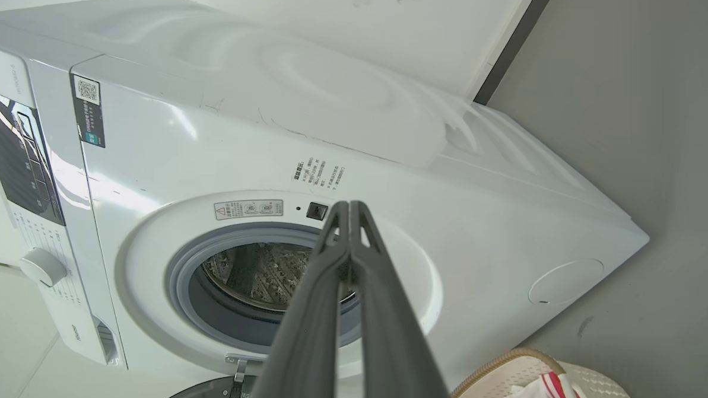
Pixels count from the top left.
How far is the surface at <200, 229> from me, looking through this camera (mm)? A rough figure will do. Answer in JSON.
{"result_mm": 365}

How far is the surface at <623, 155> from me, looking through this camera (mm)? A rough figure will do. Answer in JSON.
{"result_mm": 498}

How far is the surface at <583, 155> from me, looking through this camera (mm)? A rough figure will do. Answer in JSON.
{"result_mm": 573}

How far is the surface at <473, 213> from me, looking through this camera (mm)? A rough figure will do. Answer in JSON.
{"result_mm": 350}

